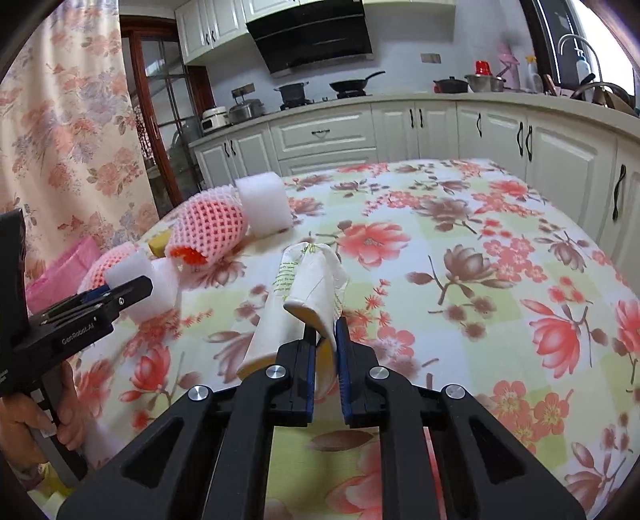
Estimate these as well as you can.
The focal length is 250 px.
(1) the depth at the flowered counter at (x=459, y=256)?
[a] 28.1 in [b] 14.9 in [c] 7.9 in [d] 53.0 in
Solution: c
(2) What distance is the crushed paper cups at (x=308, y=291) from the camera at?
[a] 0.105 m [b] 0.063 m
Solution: a
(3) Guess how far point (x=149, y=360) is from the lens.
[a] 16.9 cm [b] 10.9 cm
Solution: a
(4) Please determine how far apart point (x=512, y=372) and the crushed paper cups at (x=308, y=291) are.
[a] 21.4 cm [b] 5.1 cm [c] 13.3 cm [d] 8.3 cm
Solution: c
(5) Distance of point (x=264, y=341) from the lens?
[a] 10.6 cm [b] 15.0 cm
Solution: a
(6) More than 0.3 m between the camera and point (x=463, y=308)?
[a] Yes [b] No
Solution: b
